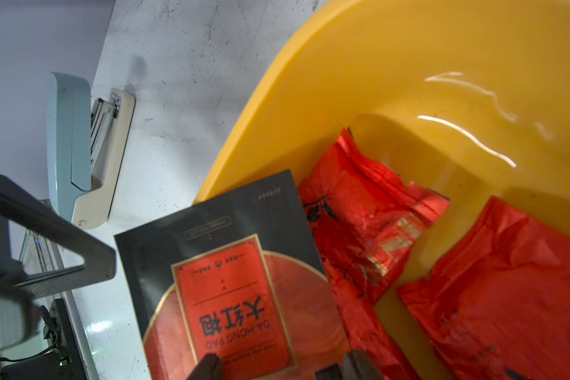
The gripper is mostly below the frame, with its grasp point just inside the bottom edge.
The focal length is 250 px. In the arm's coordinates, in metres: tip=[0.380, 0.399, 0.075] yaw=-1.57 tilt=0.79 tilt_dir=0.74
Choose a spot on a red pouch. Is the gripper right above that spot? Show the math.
Red pouch: pixel (369, 214)
Spot straight below the gripper: (283, 365)
Error right in the picture ≈ 0.026 m
Error up in the picture ≈ 0.055 m
Picture right, in the arm's axes = (cos(yaw), sin(yaw)) = (cos(-1.57), sin(-1.57)) = (0.001, -1.000)
Picture up, in the arm's axes = (-sin(yaw), cos(yaw)) = (1.000, 0.001)
Move = error right × picture right + error up × picture up = 0.026 × (0.001, -1.000) + 0.055 × (1.000, 0.001) = (0.055, -0.026) m
Target = tip + move = (0.380, 0.399) + (0.055, -0.026) = (0.435, 0.373) m
Distance to move = √(0.055² + (-0.026)²) = 0.061 m
Lined up (within 0.02 m)? 0.061 ≥ 0.02, so no
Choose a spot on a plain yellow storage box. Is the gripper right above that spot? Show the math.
Plain yellow storage box: pixel (492, 96)
Spot straight below the gripper: (283, 365)
Error right in the picture ≈ 0.068 m
Error up in the picture ≈ 0.092 m
Picture right, in the arm's axes = (cos(yaw), sin(yaw)) = (cos(-1.57), sin(-1.57)) = (0.001, -1.000)
Picture up, in the arm's axes = (-sin(yaw), cos(yaw)) = (1.000, 0.001)
Move = error right × picture right + error up × picture up = 0.068 × (0.001, -1.000) + 0.092 × (1.000, 0.001) = (0.092, -0.068) m
Target = tip + move = (0.380, 0.399) + (0.092, -0.068) = (0.472, 0.331) m
Distance to move = √(0.092² + (-0.068)²) = 0.114 m
Lined up (within 0.02 m)? 0.114 ≥ 0.02, so no
